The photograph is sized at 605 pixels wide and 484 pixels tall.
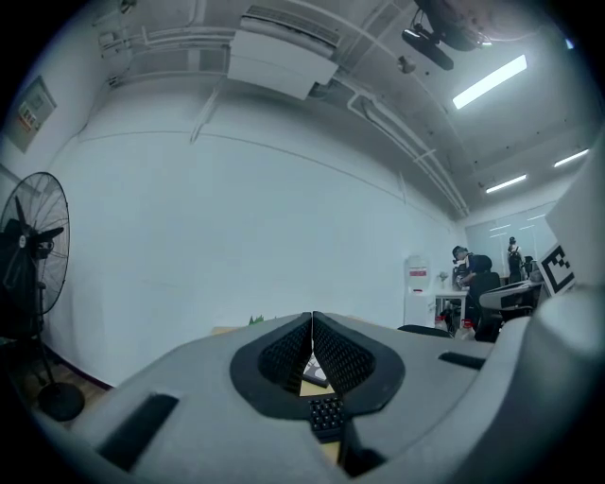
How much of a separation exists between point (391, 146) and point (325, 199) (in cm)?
210.3

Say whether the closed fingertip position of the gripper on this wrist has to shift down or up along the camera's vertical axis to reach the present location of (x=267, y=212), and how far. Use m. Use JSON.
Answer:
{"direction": "up", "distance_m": 0.260}

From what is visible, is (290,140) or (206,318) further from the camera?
(290,140)

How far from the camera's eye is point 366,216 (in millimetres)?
1358

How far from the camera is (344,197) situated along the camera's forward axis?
1286 millimetres

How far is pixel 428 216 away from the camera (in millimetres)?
2141

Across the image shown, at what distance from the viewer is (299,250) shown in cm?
100.0

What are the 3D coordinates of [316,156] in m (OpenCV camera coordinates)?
(0.108, -0.821, 1.249)

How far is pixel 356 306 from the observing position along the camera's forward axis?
111.5cm

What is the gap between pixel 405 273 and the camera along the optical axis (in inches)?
58.06

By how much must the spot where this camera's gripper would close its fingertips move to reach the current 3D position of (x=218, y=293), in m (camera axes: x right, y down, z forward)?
(-0.514, 0.251, 0.634)

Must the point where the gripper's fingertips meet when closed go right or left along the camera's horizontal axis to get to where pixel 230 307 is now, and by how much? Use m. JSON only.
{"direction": "left", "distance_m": 0.452}

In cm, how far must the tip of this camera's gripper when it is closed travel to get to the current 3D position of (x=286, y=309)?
88.1

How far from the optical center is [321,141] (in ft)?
4.368

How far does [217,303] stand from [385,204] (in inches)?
73.61

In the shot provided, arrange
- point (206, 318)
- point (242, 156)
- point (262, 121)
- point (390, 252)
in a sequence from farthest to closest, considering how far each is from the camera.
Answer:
1. point (390, 252)
2. point (262, 121)
3. point (242, 156)
4. point (206, 318)

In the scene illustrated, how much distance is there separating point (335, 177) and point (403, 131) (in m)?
1.171

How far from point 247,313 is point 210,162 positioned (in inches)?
42.04

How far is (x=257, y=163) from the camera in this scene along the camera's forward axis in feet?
3.260

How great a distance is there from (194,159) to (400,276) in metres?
2.221

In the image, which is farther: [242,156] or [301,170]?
[301,170]

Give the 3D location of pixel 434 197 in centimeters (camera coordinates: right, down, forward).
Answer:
(299.7, -104.4, 257.1)

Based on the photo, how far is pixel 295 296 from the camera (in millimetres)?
927

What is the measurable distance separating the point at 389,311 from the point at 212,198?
185.4 cm

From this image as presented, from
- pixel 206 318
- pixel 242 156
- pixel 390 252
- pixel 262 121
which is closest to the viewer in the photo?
pixel 206 318

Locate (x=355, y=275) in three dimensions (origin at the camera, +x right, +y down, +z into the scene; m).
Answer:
(0.435, 0.286, 1.166)

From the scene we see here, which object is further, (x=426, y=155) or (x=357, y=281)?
(x=426, y=155)
